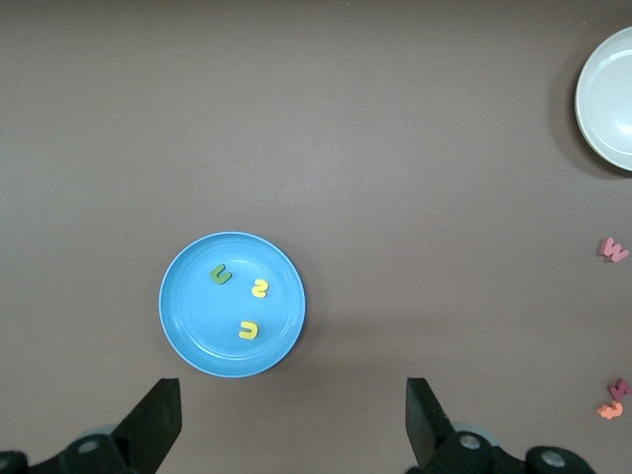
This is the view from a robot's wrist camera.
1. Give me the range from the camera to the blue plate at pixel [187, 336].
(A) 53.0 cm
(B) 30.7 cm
A
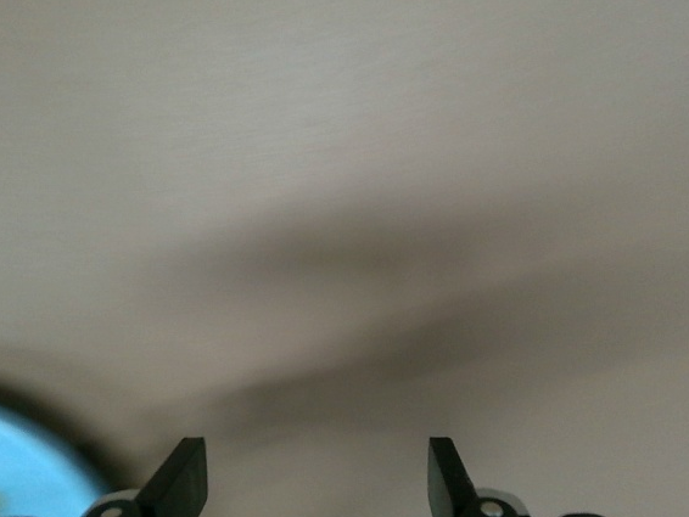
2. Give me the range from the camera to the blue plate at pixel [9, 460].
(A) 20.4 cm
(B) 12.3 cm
A
